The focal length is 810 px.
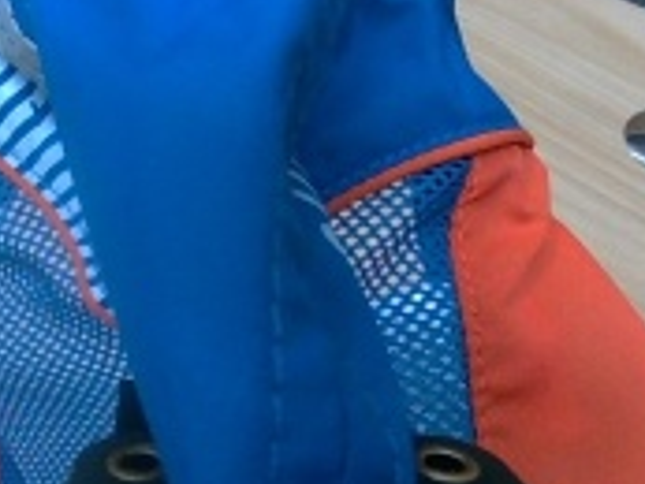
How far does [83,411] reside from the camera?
0.106m

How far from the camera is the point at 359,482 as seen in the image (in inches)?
2.78

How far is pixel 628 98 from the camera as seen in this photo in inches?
17.22

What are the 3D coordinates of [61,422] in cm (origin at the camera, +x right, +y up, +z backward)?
(-3.6, -2.5, -10.7)

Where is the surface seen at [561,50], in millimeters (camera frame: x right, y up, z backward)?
(118, 97, -455)

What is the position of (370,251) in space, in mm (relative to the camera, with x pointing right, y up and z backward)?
(6, -1, -114)

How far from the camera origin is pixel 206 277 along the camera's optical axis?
7.4cm

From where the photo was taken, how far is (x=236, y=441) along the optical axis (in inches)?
2.69

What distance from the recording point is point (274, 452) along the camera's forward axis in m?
0.069

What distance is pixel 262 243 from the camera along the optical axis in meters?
0.075

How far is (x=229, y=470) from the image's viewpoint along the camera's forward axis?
0.067m

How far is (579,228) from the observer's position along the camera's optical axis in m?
0.380
